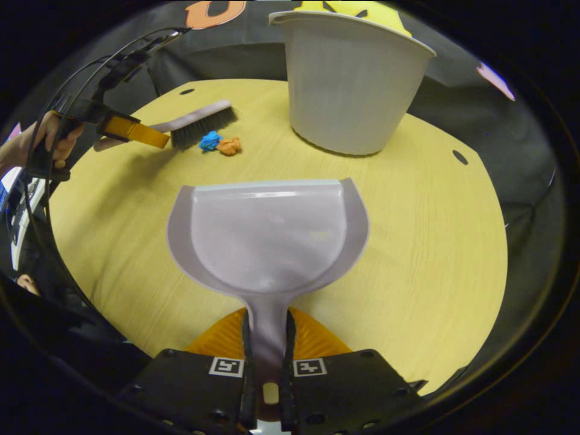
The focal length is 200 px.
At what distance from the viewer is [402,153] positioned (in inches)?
11.75

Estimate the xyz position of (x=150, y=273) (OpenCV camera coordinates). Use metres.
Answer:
(-0.163, 0.071, 0.182)

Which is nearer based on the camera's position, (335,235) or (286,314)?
(286,314)

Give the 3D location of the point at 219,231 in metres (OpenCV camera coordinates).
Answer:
(-0.069, 0.014, 0.188)

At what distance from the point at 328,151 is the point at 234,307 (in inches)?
10.52

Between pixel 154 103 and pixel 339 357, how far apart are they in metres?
0.842

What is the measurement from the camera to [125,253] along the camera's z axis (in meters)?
0.193

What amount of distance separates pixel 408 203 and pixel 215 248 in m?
0.251

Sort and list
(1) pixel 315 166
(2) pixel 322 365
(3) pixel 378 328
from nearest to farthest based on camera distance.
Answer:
(2) pixel 322 365, (3) pixel 378 328, (1) pixel 315 166

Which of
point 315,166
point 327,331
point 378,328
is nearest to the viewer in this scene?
point 327,331

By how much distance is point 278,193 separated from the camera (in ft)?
0.687

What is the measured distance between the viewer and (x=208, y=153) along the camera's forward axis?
28.5 centimetres

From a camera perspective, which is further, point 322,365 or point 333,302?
point 333,302

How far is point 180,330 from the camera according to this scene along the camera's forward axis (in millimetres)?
151

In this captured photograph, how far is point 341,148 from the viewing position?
26.9cm

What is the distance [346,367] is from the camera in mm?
60

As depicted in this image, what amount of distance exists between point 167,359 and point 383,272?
8.26 inches

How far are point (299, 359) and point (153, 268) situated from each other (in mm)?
201

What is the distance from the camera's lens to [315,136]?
0.270 metres

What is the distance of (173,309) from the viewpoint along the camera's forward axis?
16.3cm

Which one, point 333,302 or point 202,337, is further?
point 333,302

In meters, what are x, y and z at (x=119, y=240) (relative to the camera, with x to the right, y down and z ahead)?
(-0.239, 0.030, 0.202)

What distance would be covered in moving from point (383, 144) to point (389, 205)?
0.110 meters
